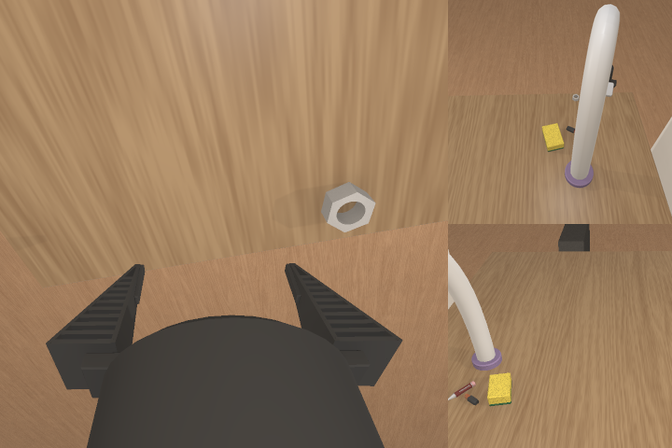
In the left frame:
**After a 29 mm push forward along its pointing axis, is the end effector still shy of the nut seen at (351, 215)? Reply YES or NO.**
YES

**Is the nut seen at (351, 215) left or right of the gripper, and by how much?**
right by 9.2 cm

